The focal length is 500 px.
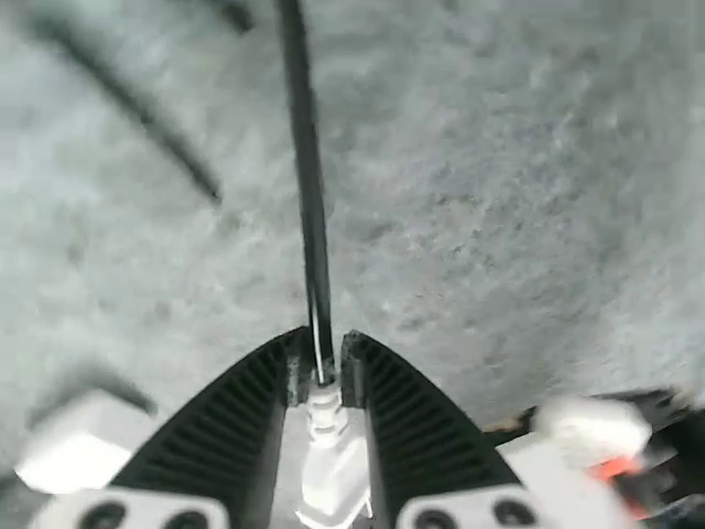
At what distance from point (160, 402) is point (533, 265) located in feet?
0.513

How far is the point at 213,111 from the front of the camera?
0.439 ft

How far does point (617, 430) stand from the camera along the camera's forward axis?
235 mm

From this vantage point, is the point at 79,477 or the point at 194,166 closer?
the point at 194,166

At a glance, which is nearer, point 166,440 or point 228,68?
point 166,440

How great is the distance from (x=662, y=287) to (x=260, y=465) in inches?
6.97

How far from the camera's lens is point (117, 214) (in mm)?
149

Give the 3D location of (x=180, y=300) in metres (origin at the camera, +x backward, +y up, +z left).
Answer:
(-0.172, -0.012, 0.063)

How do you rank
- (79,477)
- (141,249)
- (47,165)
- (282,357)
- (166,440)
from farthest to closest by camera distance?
1. (79,477)
2. (141,249)
3. (47,165)
4. (282,357)
5. (166,440)

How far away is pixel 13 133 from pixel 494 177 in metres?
0.136

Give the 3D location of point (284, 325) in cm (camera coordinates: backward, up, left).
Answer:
(-18.5, -2.3, 2.9)

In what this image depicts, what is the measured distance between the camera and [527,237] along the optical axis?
0.173 meters

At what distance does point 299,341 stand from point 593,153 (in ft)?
0.354

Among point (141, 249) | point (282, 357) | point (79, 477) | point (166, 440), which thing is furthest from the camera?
point (79, 477)

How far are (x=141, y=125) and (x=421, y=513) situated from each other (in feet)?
0.382

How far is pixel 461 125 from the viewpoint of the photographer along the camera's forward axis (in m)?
0.145

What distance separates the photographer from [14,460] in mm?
212

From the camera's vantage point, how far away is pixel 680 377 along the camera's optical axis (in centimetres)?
23.9

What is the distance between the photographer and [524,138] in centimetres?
15.0

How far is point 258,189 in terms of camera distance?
0.149 metres

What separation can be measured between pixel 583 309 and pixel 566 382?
4.7cm

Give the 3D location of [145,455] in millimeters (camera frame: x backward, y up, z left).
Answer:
(-84, -32, 36)

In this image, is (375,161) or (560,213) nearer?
(375,161)
